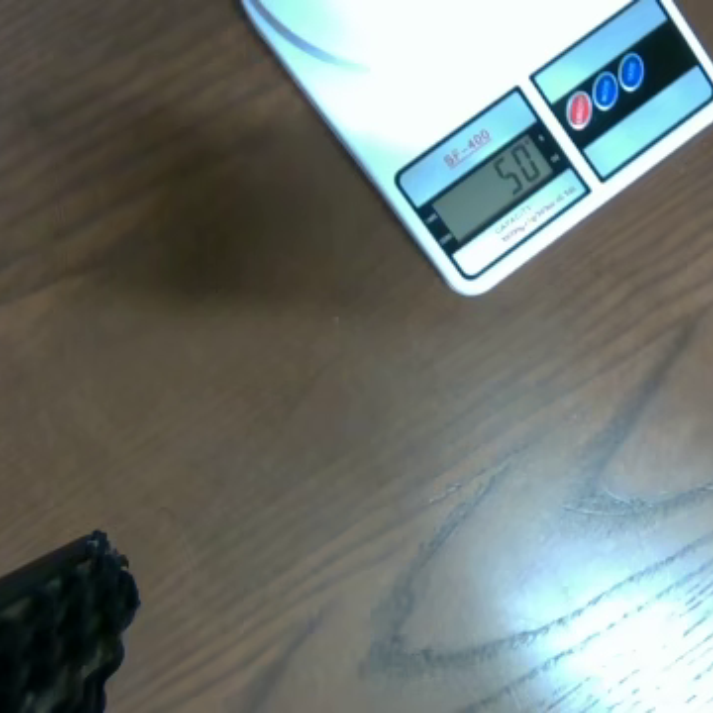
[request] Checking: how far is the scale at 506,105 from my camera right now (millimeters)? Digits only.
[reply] 272
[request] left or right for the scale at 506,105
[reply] right
